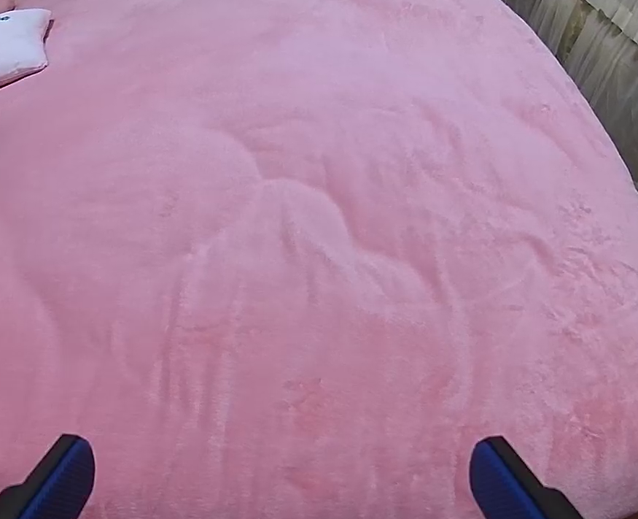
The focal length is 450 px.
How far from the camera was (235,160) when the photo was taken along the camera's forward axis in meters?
0.59

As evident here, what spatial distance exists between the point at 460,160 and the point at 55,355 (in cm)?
56.2

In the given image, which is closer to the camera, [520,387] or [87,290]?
[520,387]

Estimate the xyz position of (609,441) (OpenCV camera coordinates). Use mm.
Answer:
(306, 175, 361)

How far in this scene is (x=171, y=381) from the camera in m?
0.41

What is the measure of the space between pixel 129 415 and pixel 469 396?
1.101ft

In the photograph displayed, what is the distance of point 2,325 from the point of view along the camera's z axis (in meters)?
0.45

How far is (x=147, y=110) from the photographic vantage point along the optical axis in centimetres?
67.8

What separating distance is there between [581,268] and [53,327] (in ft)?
2.08

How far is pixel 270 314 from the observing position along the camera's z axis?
455 millimetres

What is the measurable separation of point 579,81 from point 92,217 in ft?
5.00

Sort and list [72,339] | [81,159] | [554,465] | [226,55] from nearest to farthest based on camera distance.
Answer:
1. [554,465]
2. [72,339]
3. [81,159]
4. [226,55]

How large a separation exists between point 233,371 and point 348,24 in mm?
734

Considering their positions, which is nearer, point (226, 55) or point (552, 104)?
point (552, 104)

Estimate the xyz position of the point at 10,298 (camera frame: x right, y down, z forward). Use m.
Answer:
(-0.395, 0.040, 0.473)

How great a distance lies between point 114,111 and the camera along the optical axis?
2.257 ft

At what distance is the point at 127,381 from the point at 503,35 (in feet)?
3.01

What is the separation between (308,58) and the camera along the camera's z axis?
746 mm

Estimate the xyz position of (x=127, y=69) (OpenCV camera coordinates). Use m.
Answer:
(-0.370, -0.389, 0.775)

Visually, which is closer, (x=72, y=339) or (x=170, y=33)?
(x=72, y=339)

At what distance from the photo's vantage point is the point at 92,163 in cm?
60.9

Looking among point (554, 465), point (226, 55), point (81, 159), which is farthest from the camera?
point (226, 55)

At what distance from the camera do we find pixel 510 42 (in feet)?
2.54
